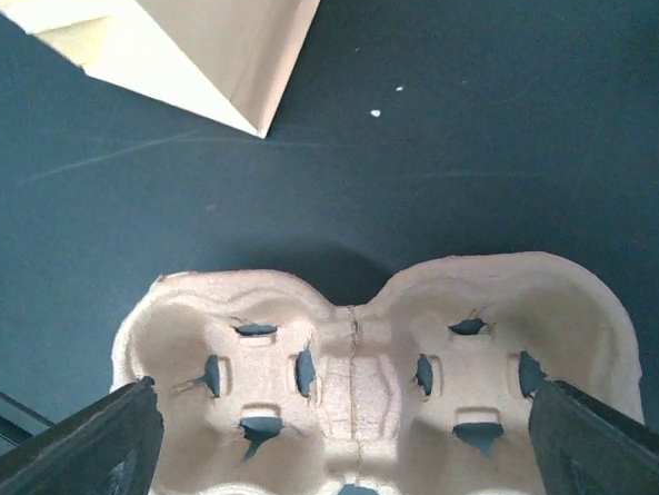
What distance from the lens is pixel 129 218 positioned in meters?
0.241

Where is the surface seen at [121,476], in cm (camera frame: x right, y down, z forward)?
(-4.0, 4.4, 8.2)

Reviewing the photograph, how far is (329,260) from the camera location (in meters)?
0.222

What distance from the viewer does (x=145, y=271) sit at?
237mm

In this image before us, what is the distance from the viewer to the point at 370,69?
0.227 metres

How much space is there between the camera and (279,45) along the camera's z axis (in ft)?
0.704

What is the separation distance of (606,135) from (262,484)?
22.4cm

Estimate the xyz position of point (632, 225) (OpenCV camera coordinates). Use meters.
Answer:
(0.143, -0.010, 0.201)

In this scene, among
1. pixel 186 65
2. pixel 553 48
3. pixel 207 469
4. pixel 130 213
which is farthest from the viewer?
pixel 130 213

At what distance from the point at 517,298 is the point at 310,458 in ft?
0.370

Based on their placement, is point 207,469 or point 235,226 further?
point 235,226

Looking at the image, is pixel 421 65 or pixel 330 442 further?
pixel 421 65

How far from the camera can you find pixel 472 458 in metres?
0.185

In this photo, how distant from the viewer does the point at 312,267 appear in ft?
0.730

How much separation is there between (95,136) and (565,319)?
0.851 ft

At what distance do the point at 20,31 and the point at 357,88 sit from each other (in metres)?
0.209

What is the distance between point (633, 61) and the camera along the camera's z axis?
0.208m

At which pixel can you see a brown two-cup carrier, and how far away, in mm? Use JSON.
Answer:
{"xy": [371, 374], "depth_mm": 170}
